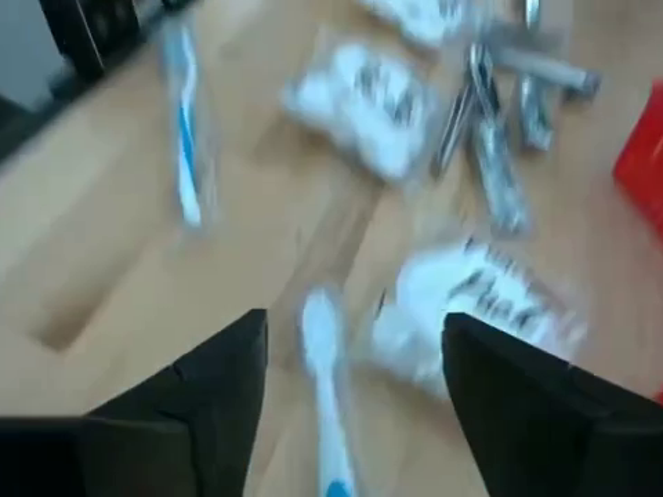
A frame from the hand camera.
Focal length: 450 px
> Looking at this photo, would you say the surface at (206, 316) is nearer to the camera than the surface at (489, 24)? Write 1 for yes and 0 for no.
1
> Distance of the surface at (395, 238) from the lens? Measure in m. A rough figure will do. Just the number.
0.23
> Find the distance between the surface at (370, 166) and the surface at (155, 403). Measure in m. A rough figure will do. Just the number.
0.21
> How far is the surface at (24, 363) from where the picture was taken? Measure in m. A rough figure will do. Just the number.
0.17
